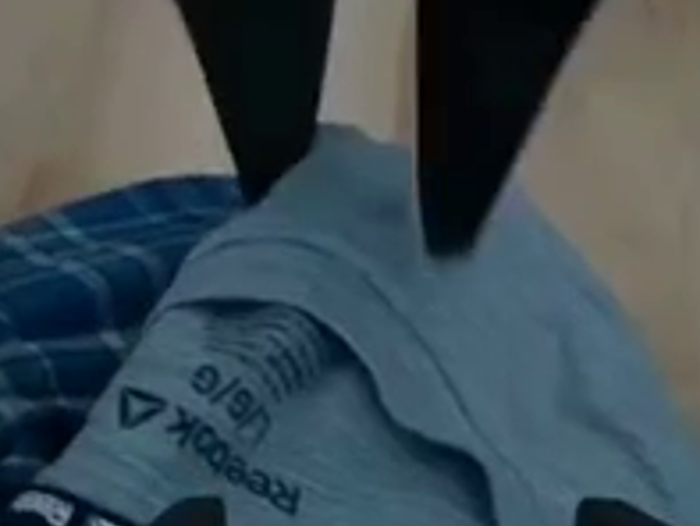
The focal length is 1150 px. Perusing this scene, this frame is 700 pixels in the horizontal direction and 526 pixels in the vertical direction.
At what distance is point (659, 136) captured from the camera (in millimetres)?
576

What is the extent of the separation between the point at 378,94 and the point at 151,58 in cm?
10.3

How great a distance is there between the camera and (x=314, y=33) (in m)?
0.284

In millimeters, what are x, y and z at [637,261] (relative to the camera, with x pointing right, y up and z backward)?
(126, 0, -512)

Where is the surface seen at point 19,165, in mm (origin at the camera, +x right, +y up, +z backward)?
(-121, 35, -421)

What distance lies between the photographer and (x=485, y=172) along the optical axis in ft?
0.782

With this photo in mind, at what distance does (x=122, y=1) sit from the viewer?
1.628ft

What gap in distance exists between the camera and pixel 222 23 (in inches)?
10.72

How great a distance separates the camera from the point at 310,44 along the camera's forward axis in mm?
284

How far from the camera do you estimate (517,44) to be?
228mm

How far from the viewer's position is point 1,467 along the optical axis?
0.254m

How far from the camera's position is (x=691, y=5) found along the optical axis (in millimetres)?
666

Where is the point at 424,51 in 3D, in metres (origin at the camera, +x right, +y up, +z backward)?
(0.014, 0.040, -0.225)
